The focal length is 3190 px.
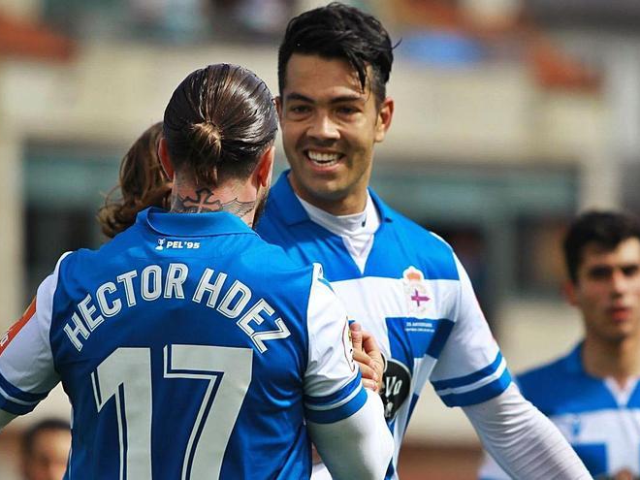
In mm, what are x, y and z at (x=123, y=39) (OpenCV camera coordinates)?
(-2699, -2760, 43875)

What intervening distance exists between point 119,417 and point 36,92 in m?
36.4

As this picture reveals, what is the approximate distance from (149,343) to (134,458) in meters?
0.27

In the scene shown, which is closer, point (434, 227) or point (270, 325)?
point (270, 325)

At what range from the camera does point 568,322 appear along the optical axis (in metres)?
48.6

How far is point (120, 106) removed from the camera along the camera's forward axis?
4425cm

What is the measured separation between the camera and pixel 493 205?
49133 millimetres

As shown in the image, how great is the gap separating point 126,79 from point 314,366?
121 ft

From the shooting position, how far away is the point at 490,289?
4938cm

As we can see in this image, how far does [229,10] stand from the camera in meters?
45.2

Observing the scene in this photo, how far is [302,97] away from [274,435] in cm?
237

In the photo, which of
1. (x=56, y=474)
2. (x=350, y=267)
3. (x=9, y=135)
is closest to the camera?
(x=350, y=267)

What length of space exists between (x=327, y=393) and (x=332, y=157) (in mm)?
2318

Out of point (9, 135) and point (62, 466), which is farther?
point (9, 135)

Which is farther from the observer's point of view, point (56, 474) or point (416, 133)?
point (416, 133)

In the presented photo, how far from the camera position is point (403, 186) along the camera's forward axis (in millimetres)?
47208

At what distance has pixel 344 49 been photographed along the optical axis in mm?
9517

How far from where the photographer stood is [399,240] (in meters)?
9.96

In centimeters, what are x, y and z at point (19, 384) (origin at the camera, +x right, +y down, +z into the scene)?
(-72, 35, 764)

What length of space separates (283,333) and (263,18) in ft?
124

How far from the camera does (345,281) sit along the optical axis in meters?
9.61

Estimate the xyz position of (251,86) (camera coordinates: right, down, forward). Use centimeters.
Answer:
(-16, -36, 760)

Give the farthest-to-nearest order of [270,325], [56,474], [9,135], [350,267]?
[9,135] → [56,474] → [350,267] → [270,325]
